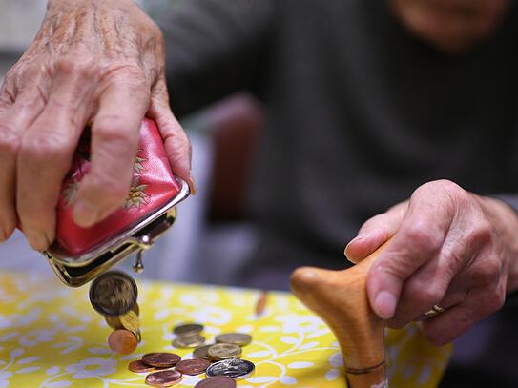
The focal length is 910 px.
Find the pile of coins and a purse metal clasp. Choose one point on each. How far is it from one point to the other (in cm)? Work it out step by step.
Pile of coins: at (201, 362), depth ≈ 48.1 cm
Purse metal clasp: at (115, 245), depth ≈ 47.1 cm
Difference in the image plane ≈ 7.6 cm
Depth difference = 48.1 − 47.1 = 1.0 cm
Total distance = √(difference in the image plane² + depth difference²) = √(7.6² + 1.0²) = 7.7 cm
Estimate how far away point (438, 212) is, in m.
0.472
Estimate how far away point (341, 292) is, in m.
0.443
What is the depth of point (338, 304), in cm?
44.2
